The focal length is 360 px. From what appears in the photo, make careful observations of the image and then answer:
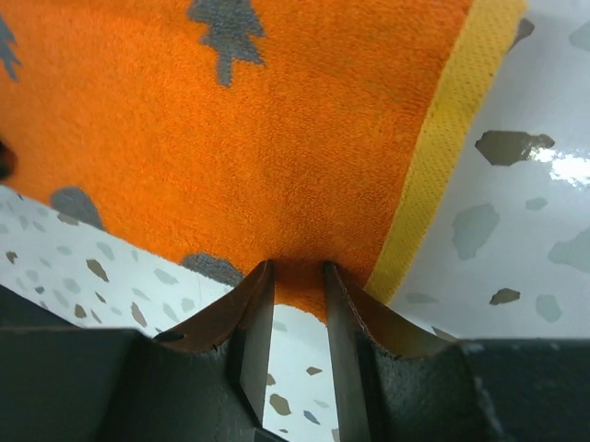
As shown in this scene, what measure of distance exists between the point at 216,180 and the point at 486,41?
0.100 metres

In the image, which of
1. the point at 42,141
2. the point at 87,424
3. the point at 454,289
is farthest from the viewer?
the point at 42,141

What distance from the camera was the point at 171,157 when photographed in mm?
146

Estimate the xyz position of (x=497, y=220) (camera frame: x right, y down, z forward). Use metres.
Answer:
(0.062, -0.002, 0.115)

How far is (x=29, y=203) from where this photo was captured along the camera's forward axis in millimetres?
238

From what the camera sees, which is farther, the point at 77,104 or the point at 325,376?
the point at 325,376

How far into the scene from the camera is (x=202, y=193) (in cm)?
14.8

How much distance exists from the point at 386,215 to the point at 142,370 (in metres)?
0.098

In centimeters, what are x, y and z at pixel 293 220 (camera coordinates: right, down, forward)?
(-0.3, -0.2, 13.6)

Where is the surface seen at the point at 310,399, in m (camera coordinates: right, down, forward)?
(0.004, 0.097, 0.203)

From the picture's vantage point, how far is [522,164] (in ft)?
0.344

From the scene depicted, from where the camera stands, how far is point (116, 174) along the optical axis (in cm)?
16.3

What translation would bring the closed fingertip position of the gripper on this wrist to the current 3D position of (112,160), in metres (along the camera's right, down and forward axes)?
(-0.083, -0.047, 0.010)

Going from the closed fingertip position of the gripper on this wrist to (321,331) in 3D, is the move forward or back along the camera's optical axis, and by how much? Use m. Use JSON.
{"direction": "forward", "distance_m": 0.024}

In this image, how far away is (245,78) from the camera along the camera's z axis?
0.118 metres

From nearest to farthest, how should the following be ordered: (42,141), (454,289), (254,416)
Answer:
(254,416), (454,289), (42,141)

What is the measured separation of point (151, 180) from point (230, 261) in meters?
0.049

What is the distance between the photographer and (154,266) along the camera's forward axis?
209mm

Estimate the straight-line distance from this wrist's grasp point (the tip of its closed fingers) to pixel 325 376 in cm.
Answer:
7.3

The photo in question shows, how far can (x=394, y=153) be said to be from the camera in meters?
0.111

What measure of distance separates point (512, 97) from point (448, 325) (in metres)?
0.086

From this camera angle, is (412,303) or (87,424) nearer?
(87,424)

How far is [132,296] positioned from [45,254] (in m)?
0.084

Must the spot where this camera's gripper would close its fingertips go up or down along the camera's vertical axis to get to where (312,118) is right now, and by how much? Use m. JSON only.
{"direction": "up", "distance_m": 0.052}

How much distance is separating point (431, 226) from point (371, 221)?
0.022 metres

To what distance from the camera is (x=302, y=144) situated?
0.121m

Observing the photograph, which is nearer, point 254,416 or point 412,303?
point 254,416
